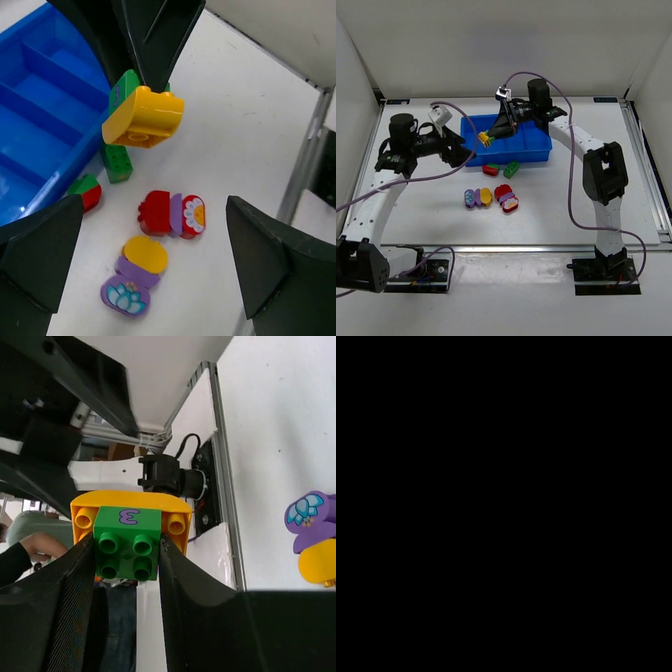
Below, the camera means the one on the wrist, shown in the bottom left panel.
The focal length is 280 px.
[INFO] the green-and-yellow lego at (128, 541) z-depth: 13 centimetres
